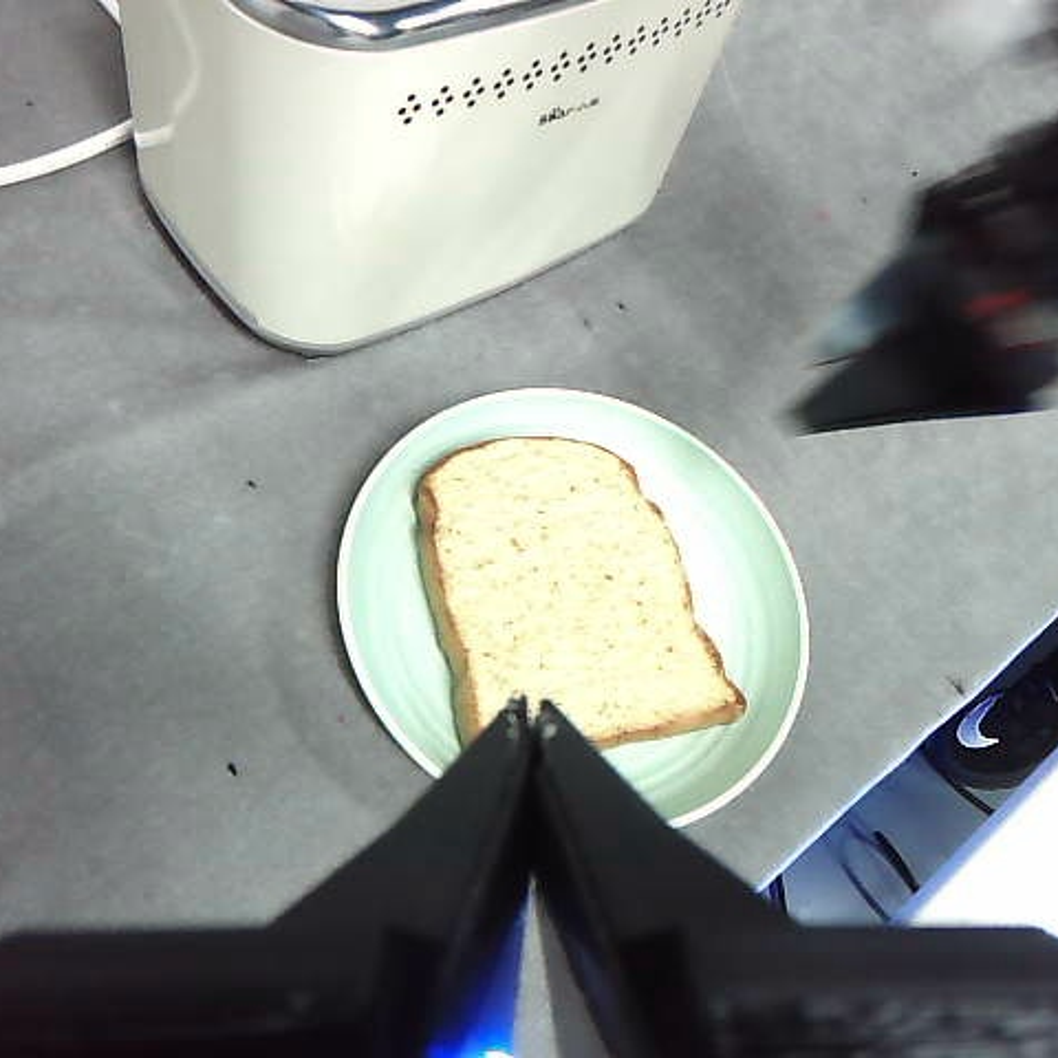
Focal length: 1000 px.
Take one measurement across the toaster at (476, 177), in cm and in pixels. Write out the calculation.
True span ≈ 24.6 cm
Endpoints: (142, 177), (662, 177)
Apparent span = 662 - 142 = 520 px
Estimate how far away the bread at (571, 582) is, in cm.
45.0
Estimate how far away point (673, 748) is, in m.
0.404
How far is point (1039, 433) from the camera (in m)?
0.551
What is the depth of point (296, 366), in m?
0.462
